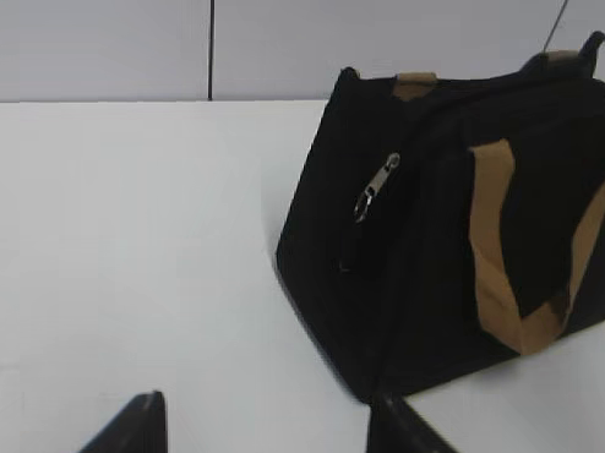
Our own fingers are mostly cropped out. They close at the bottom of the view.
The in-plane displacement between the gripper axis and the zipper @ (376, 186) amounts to 6 cm to the right and 0 cm up.
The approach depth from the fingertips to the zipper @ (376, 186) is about 23 cm.
